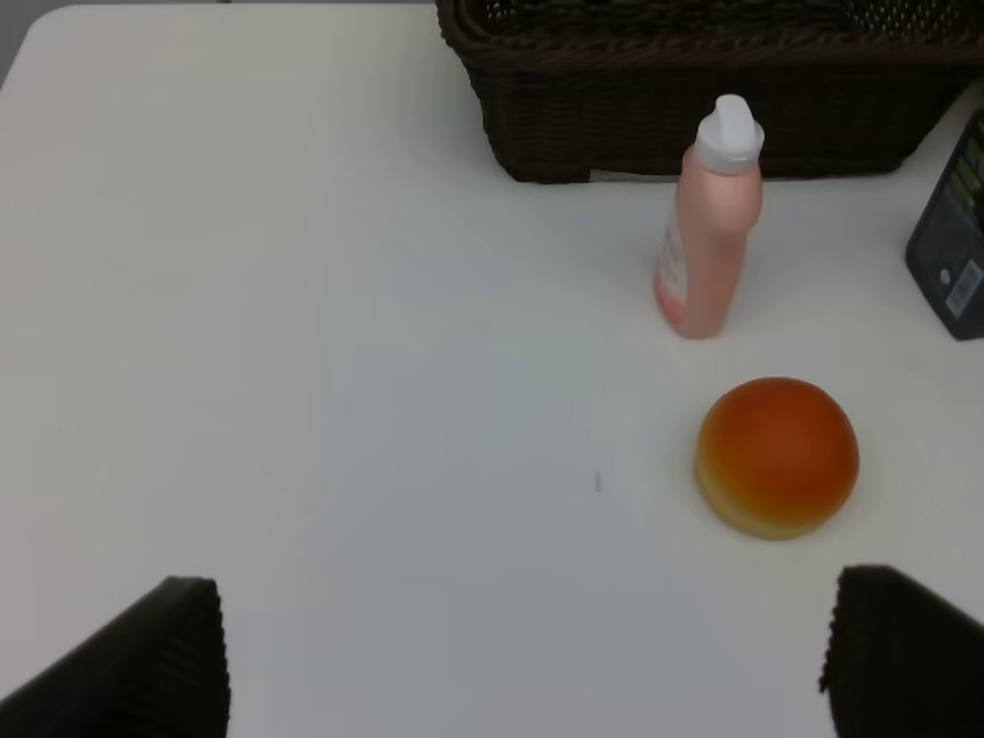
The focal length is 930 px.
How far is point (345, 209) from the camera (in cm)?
52.9
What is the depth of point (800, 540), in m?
0.416
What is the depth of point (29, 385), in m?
0.459
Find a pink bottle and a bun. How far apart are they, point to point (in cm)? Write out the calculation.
Pink bottle: pixel (718, 191), depth ~ 40.8 cm
Bun: pixel (777, 445), depth ~ 38.7 cm
Gap across the image ~ 11.0 cm
Depth gap = 40.8 - 38.7 = 2.1 cm
Total distance = sqrt(gap across the image**2 + depth gap**2) = sqrt(11.0**2 + 2.1**2) = 11.2 cm
